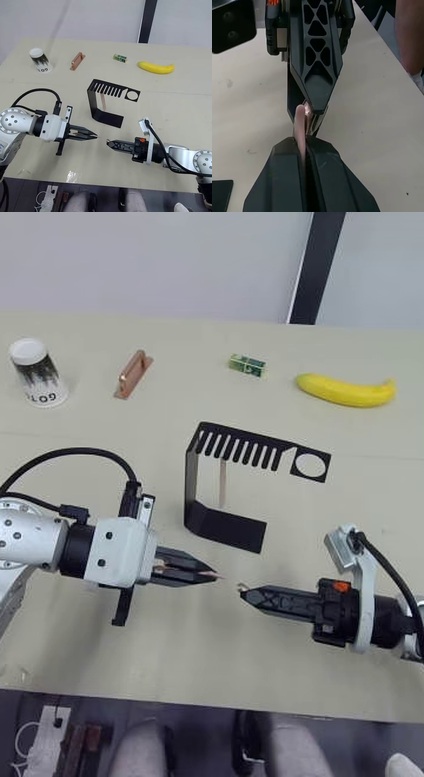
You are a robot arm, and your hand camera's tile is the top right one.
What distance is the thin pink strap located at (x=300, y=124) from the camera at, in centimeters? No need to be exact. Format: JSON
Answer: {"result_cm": 9}
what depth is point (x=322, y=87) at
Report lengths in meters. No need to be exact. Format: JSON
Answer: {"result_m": 0.13}
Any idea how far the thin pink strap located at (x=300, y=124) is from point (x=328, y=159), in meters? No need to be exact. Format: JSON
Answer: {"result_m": 0.02}
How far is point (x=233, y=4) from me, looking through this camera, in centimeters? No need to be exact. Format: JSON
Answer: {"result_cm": 17}
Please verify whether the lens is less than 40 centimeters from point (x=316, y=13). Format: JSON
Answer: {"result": true}
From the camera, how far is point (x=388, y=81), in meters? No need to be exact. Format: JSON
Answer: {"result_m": 0.29}
